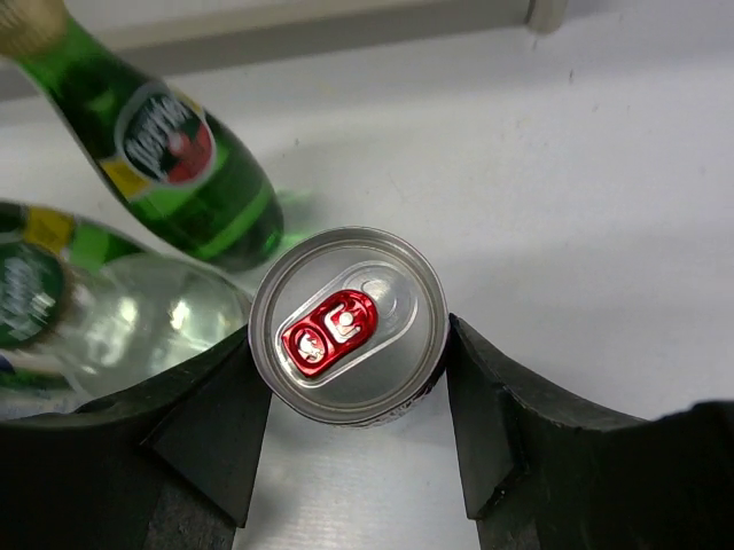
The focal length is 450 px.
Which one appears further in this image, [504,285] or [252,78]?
[252,78]

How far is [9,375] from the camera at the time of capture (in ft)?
0.72

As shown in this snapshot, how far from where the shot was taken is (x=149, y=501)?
0.225 feet

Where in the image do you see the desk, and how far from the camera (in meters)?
(596, 172), 0.281 meters

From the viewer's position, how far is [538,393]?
83mm

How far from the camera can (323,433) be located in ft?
0.84

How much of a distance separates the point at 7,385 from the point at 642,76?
1.342 feet

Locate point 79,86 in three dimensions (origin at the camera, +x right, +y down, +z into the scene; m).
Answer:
(-0.104, -0.065, 0.155)

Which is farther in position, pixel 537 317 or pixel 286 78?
pixel 286 78

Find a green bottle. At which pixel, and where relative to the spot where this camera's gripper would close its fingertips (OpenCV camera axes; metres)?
(189, 172), offset (-0.076, -0.062, 0.047)

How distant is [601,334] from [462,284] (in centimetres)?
8.2

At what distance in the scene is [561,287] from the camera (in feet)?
0.86

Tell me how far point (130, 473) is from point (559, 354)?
0.772 ft

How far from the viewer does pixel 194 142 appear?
0.635 feet

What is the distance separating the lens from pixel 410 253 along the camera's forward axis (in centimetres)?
11.9

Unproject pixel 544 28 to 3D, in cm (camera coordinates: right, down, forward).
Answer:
(11.9, -17.4, 31.6)

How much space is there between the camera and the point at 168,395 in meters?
0.08

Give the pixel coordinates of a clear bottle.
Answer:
(149, 327)

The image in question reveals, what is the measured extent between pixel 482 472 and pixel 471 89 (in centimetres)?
28.0

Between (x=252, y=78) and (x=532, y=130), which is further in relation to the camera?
(x=252, y=78)
